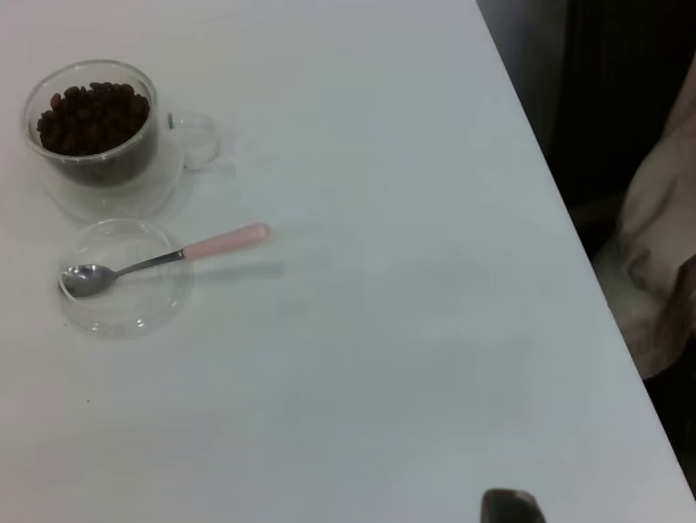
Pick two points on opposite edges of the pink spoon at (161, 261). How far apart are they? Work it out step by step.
Physical span: about 14.2 cm
Edges: (62, 285), (265, 238)
Span in pixels = sqrt((265 - 62)^2 + (285 - 238)^2) = 208 px
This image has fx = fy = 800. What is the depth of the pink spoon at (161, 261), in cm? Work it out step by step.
Distance from the camera = focal length * physical span / span in pixels = 800 * 14.2 / 208 = 54.6 cm
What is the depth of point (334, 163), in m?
0.60
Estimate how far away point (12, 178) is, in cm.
60.5
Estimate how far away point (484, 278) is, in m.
0.55
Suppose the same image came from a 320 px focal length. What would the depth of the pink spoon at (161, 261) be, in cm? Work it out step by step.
Distance from the camera = focal length * physical span / span in pixels = 320 * 14.2 / 208 = 21.8 cm
